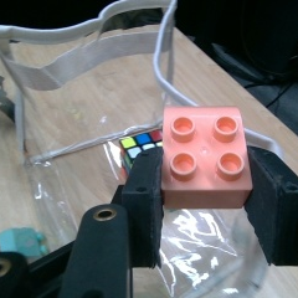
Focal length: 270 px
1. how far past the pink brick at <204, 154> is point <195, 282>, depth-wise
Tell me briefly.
Just about 18.6 cm.
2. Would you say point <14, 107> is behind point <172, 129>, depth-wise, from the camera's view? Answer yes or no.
yes
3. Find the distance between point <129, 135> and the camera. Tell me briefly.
It's roughly 41.8 cm from the lens.
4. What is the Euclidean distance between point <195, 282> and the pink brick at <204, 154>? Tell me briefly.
They're about 23.5 cm apart.
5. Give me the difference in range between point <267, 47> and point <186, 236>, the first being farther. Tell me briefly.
118.8 cm more distance.
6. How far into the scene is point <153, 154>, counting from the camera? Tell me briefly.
Point <153, 154> sits about 9.7 cm away.
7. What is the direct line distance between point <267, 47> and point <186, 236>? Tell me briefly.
roughly 152.2 cm
